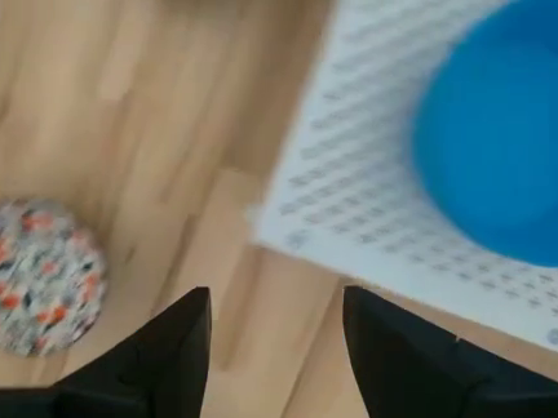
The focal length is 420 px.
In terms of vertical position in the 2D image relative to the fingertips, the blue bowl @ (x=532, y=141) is further up.
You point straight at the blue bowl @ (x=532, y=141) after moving 14 centimeters to the right and 3 centimeters up.
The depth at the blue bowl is 22 centimeters.
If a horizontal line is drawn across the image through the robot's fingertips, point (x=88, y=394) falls below it.
